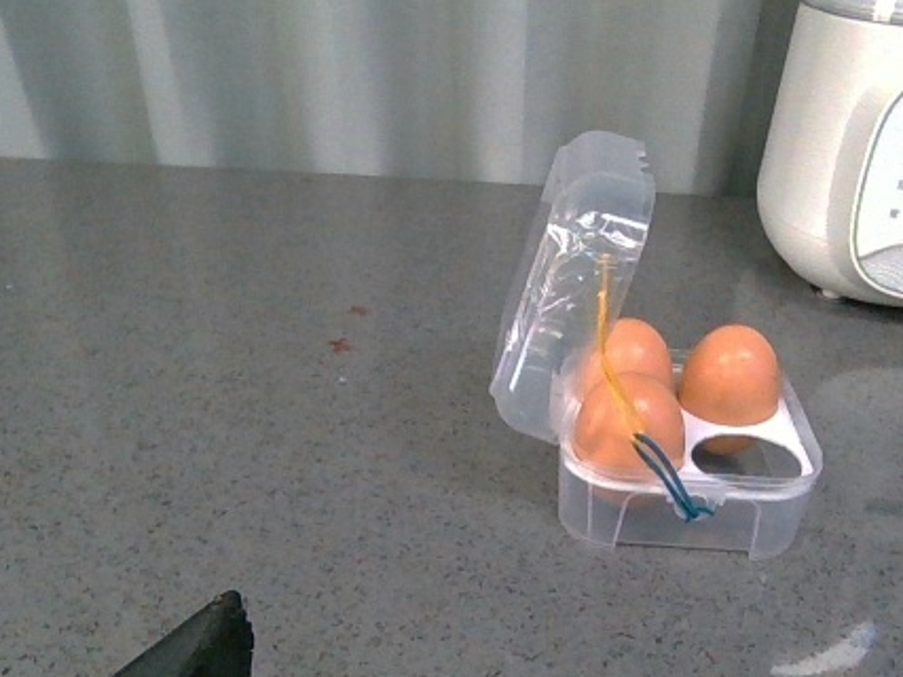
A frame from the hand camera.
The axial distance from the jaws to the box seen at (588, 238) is 0.198 m.
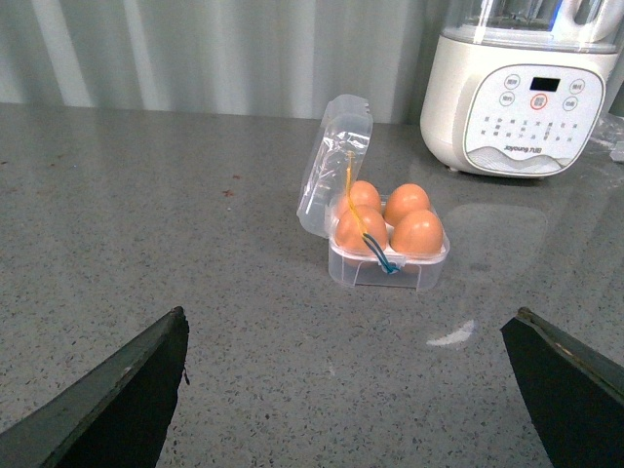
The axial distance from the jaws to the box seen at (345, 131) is 0.203 m.
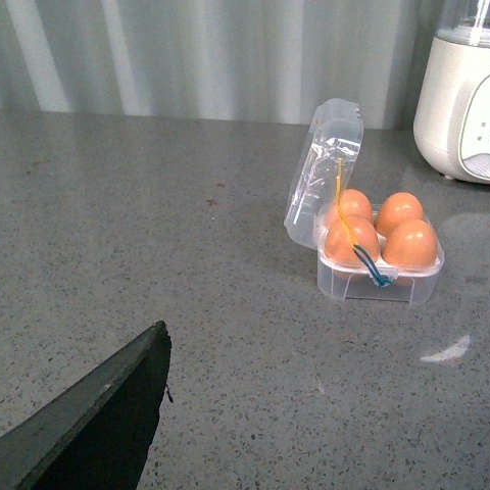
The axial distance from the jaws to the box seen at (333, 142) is 0.200 m.
